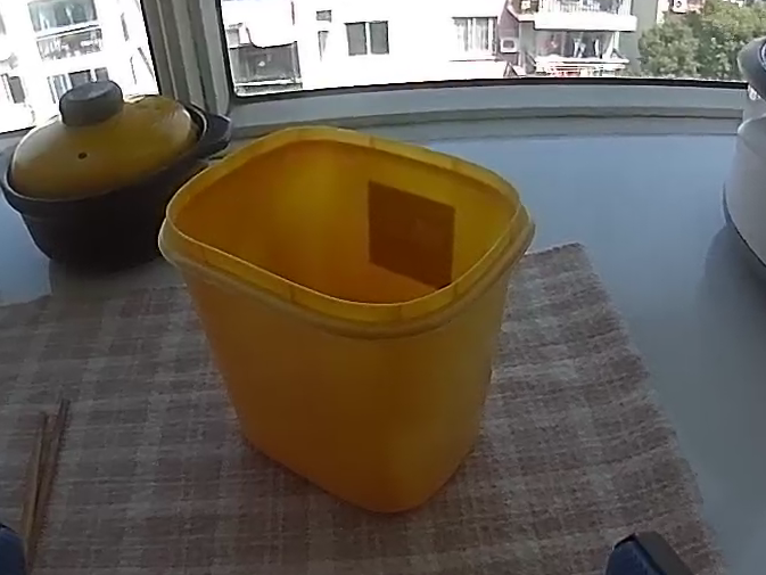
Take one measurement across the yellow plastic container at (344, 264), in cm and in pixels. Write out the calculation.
Physical span ≈ 16.6 cm
Edges: (283, 465), (372, 138)
Apparent span = √((372 − 283)² + (465 − 138)²) = 339 px
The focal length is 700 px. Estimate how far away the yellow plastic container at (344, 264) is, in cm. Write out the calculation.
Distance from the camera = focal length × physical span ÷ apparent span = 700 × 16.6 ÷ 339 = 34.3 cm
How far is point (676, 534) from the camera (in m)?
0.30
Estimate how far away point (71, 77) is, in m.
0.64
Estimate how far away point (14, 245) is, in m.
0.56
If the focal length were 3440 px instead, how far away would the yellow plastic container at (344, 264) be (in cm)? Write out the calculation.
Distance from the camera = focal length × physical span ÷ apparent span = 3440 × 16.6 ÷ 339 = 168.4 cm
